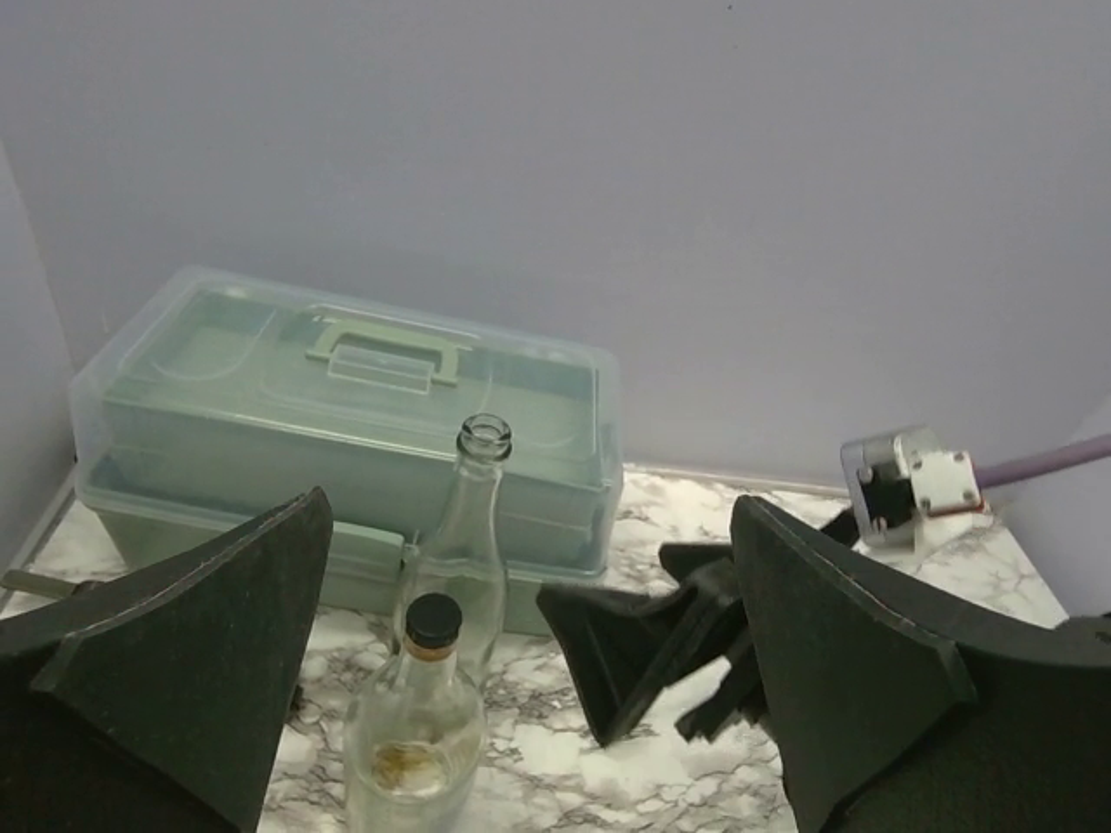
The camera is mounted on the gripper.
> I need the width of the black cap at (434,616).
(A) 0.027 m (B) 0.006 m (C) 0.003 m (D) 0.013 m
(A)
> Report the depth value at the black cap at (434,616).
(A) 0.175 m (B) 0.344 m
(B)
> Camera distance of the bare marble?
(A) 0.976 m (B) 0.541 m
(B)
